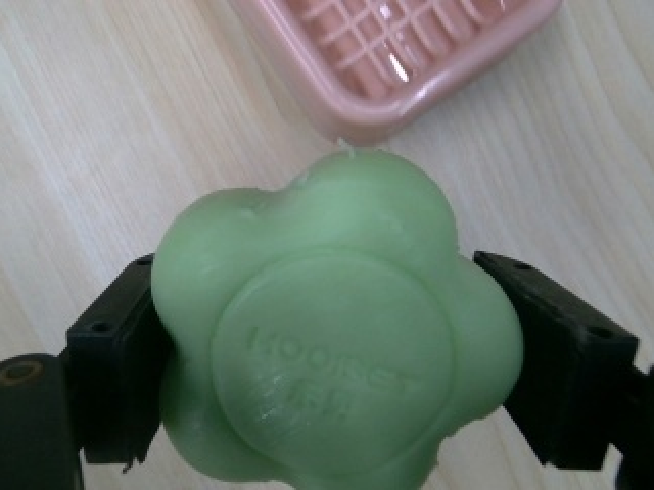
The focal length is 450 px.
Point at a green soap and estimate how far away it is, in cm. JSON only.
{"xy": [346, 335], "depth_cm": 6.4}
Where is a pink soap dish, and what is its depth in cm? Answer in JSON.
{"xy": [370, 56], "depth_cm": 14.8}
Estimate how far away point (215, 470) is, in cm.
7.6
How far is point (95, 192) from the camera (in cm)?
16.7
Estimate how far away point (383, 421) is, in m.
0.066
